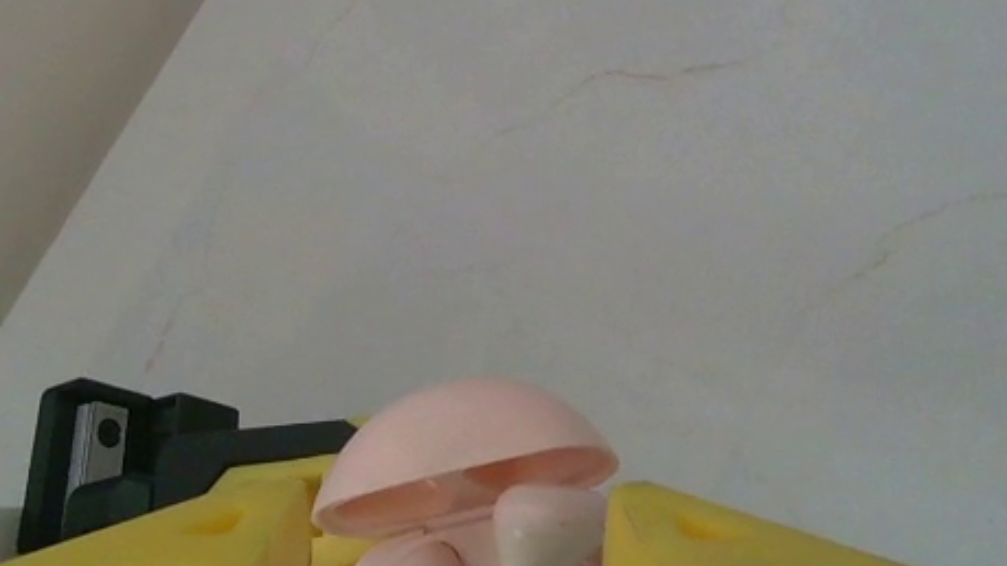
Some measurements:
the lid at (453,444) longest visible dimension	1.6 inches
